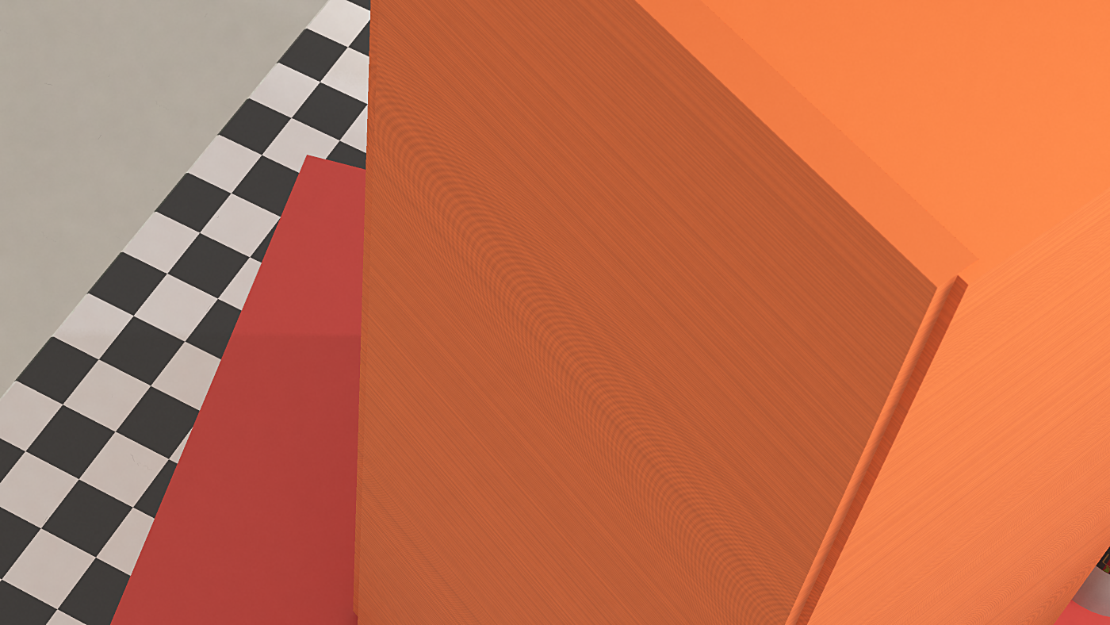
### What's the range from the camera to point (96, 307), in cm?
109 cm

### Distance from camera: which is greater, point (158, 18) or point (423, 611)?
Point (158, 18)

### Give me the range from the camera to point (1062, 605). I need it in cm.
97 cm

### how far away is point (555, 432) from the camera in this shot
I need it in cm.
66 cm

### How far away does point (440, 495) sit from the point where this was shot, in cm?
78 cm

### How far does the camera sit from point (819, 104), in cm?
47 cm

### How far apart are point (1062, 605) and point (158, 18) in real space, point to point, in cm?
145 cm

